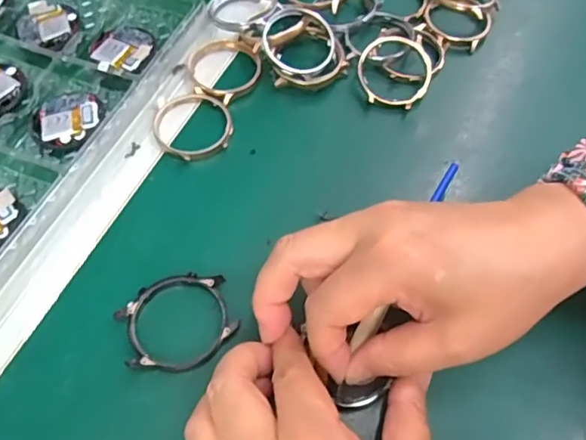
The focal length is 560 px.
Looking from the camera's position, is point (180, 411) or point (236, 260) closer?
point (180, 411)

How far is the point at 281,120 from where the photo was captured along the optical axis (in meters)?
0.34

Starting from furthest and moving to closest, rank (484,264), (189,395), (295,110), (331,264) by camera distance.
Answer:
1. (295,110)
2. (189,395)
3. (331,264)
4. (484,264)

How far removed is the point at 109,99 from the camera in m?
0.34

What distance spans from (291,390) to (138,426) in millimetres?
82

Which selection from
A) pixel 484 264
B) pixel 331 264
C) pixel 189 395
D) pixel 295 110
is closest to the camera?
pixel 484 264

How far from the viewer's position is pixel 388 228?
0.22 meters

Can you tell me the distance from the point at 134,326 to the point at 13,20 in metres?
0.25

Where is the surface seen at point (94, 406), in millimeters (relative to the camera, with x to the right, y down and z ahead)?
(-90, 85, 257)

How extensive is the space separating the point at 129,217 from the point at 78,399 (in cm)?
9.6

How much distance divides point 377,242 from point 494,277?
0.152ft

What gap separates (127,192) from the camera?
0.31 m

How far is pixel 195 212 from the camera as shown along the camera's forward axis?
31.1 centimetres

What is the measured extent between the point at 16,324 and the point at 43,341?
0.050 ft

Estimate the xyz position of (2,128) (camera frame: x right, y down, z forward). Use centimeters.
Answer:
(-17.2, -5.4, 33.7)

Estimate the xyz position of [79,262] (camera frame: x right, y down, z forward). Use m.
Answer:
(-0.109, 0.022, 0.288)

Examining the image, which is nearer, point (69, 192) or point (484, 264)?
point (484, 264)

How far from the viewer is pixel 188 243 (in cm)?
30.0

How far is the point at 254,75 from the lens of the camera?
353 mm

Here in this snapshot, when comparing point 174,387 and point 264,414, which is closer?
point 264,414

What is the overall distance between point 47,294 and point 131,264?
4.2 centimetres

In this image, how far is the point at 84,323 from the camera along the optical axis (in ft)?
0.90

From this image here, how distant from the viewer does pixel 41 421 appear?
0.25 metres
